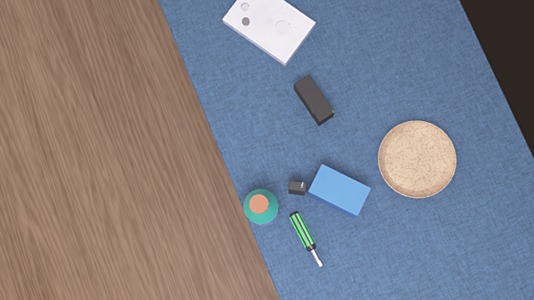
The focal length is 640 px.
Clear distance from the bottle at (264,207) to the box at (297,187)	2.7 cm
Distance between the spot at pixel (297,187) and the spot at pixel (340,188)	7.5 cm
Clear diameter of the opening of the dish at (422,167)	14.2 cm
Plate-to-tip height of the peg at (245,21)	0.7 cm
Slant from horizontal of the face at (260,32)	0°
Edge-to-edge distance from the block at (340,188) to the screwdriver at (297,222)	3.5 cm
